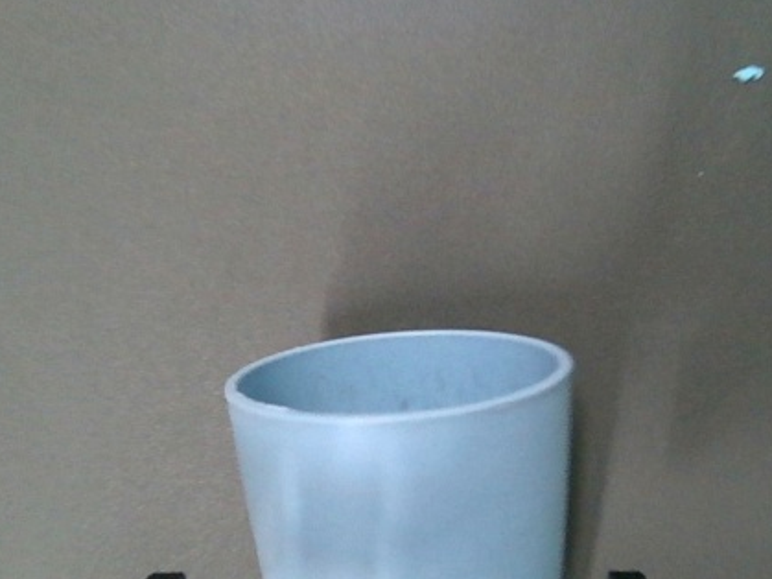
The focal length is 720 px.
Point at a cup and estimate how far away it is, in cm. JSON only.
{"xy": [402, 458], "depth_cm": 14.3}
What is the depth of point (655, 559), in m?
0.208
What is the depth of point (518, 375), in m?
0.192
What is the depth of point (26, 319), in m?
0.206
